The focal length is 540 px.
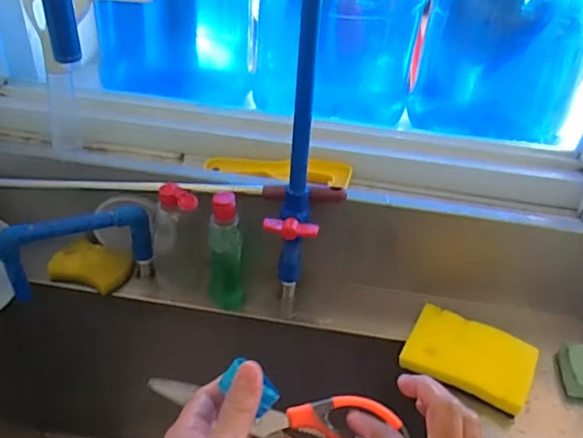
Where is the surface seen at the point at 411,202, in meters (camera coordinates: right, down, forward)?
(0.156, -0.021, 0.703)

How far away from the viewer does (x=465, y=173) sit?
2.650 feet

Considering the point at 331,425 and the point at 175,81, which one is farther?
the point at 175,81

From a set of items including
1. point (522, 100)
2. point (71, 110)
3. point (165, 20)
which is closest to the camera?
point (71, 110)

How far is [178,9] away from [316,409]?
0.940 meters

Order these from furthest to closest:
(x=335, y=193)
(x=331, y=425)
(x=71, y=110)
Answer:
(x=71, y=110) → (x=335, y=193) → (x=331, y=425)

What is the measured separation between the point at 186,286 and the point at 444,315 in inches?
13.79

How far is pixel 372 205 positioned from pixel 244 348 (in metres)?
0.636

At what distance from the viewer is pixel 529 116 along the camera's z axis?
89.2cm

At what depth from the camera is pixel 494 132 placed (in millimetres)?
922

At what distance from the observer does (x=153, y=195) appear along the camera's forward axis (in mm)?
700

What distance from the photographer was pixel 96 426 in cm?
107.6

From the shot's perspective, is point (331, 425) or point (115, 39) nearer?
point (331, 425)

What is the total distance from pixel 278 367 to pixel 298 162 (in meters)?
0.686

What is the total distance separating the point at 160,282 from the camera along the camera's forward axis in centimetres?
74.0

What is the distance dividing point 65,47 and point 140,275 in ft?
1.395

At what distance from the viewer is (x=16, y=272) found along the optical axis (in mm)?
682

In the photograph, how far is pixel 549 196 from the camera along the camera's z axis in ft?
2.510

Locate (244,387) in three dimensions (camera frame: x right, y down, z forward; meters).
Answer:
(-0.031, 0.109, 0.352)

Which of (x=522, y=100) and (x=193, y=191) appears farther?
(x=522, y=100)

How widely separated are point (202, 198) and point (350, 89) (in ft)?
1.056

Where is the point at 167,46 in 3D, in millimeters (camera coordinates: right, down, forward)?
(-255, -356, 1119)

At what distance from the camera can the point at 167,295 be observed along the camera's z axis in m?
0.754
